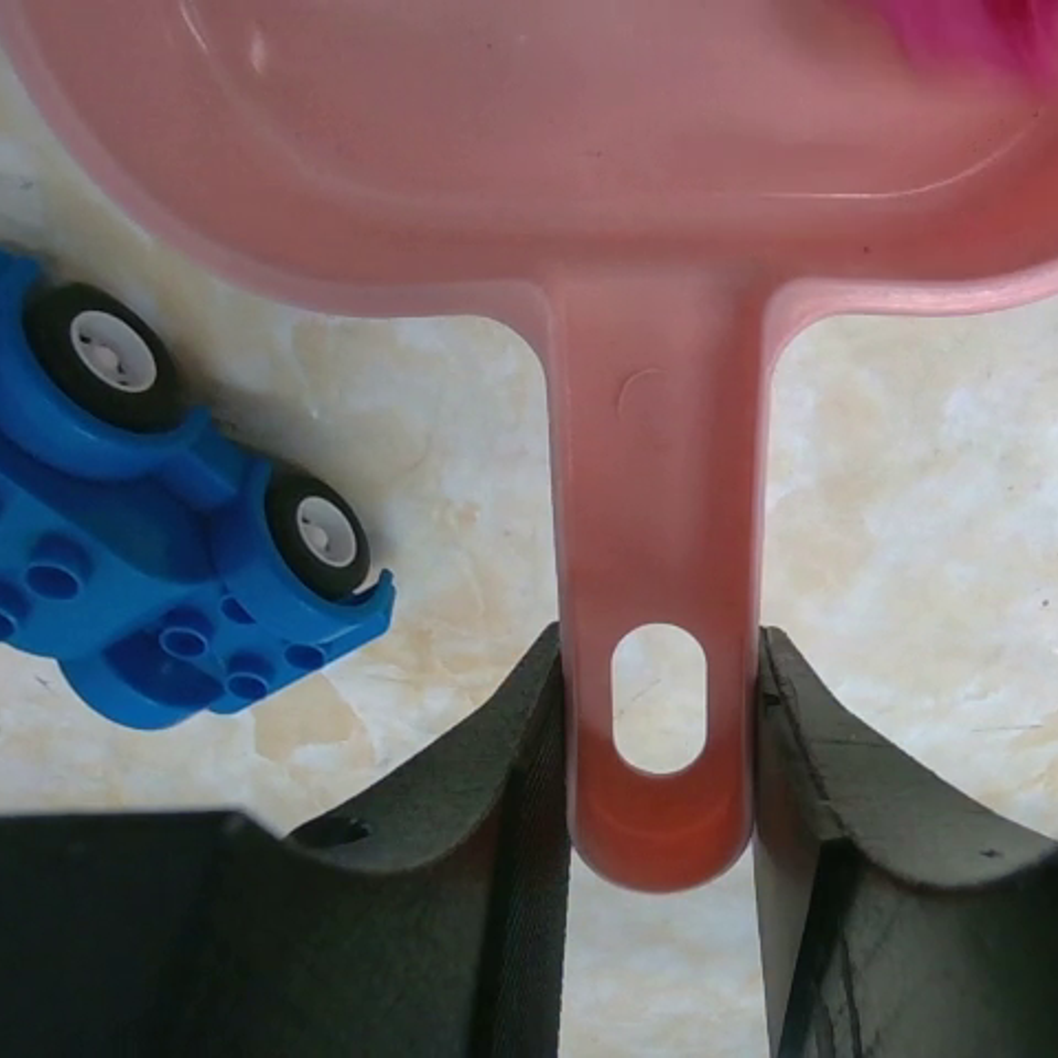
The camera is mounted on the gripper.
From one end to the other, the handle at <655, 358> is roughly 0.083 metres.
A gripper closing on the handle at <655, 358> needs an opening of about 0.026 metres.
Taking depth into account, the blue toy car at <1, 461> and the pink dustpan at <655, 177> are 0.106 metres apart.
